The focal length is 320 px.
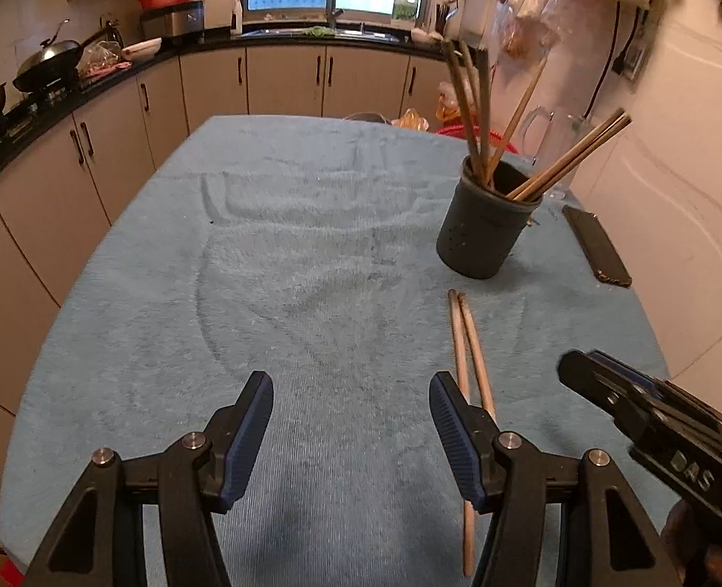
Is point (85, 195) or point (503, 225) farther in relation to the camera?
point (85, 195)

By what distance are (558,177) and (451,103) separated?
1.087 meters

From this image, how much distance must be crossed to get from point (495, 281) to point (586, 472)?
0.266m

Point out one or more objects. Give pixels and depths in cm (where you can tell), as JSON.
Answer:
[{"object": "cup", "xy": [486, 229], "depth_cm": 26.2}, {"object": "black phone", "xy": [596, 244], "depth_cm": 38.2}, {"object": "glass pitcher", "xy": [553, 145]}, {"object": "table", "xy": [297, 261], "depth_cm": 28.8}]

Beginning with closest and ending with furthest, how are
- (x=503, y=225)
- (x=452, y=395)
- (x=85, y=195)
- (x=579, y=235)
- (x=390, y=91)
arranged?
1. (x=452, y=395)
2. (x=503, y=225)
3. (x=579, y=235)
4. (x=85, y=195)
5. (x=390, y=91)

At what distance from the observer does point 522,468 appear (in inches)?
2.55

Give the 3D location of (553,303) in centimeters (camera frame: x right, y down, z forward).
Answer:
(20.7, 1.1, 30.2)

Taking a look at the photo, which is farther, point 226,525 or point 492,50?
point 492,50

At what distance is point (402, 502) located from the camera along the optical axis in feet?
0.559

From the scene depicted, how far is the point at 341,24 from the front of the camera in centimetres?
131.6

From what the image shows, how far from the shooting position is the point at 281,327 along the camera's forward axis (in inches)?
9.52

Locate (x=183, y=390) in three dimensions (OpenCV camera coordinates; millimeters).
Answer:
(-124, 68, 195)

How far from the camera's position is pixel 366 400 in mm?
214

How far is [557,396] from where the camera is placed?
231 mm

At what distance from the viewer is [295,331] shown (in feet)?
0.792

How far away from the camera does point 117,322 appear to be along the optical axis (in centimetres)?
21.7

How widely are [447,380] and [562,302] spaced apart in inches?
10.84

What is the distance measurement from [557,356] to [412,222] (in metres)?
0.207
